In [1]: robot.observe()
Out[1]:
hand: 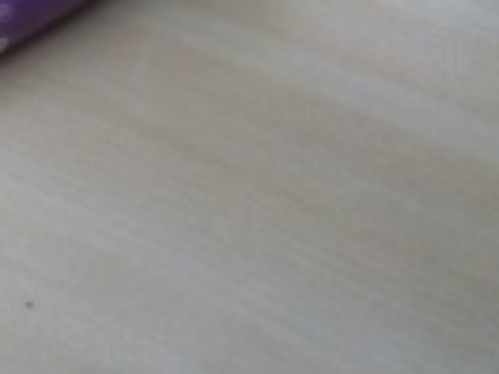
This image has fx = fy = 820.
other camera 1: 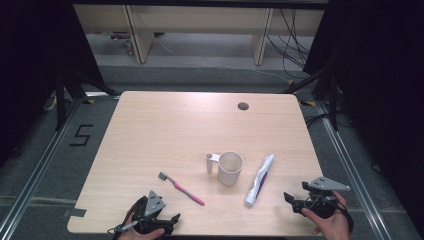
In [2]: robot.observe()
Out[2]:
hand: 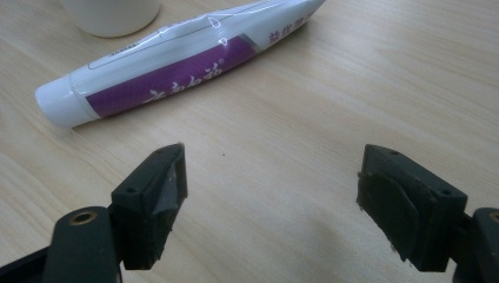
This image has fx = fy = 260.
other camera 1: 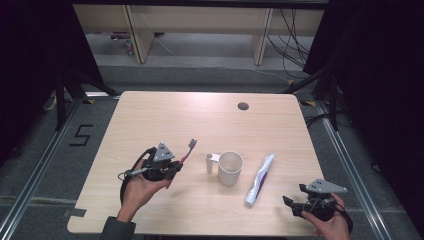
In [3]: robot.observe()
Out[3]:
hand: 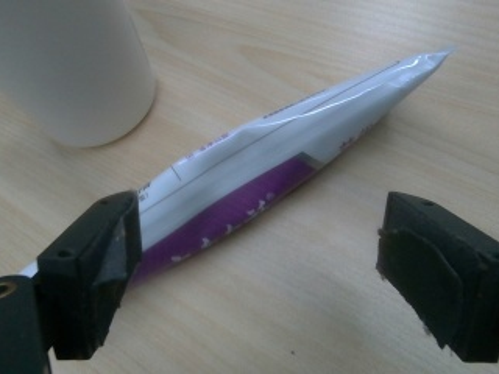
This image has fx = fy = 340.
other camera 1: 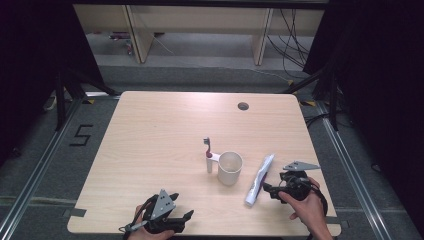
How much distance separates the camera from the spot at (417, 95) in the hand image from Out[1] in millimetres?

Its depth is about 184 millimetres.

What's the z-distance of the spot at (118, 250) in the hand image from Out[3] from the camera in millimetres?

80 millimetres from the camera.

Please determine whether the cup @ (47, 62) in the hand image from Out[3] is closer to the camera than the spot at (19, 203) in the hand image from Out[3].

Yes.

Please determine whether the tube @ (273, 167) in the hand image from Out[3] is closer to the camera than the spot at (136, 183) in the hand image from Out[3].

Yes.

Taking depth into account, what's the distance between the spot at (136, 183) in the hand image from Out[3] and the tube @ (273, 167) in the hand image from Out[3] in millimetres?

Just about 76 millimetres.

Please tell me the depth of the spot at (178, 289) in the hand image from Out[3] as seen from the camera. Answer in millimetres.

149 millimetres from the camera.

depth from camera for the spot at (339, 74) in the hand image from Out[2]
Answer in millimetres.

182 millimetres.

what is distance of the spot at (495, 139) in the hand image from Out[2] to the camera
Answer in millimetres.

That's 154 millimetres.

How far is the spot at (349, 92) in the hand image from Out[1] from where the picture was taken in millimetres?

184 millimetres or so.

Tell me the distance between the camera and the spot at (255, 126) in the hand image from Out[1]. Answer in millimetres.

Estimated at 177 millimetres.

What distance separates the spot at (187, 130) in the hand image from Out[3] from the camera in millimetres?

It's roughly 184 millimetres from the lens.

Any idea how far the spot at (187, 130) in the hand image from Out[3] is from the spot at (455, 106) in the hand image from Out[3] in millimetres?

Best guess: 138 millimetres.

